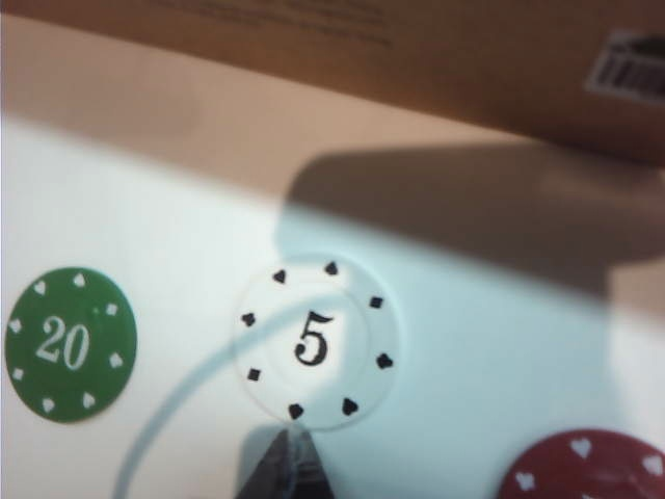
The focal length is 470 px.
Keeping the white chip at (317, 345) where it is, which way must the green chip at (70, 337) be moved to reach it, right or left?
Answer: right
Compared with the green chip at (70, 337), is the brown cardboard box at (506, 64) closer to the camera or farther from it?
Answer: closer
In this image, would the green chip at (70, 337) be right or left of the brown cardboard box at (506, 64)?
Answer: left
Hey, if I want the gripper to line up with the brown cardboard box at (506, 64), should it head down or up in the picture?
Answer: up
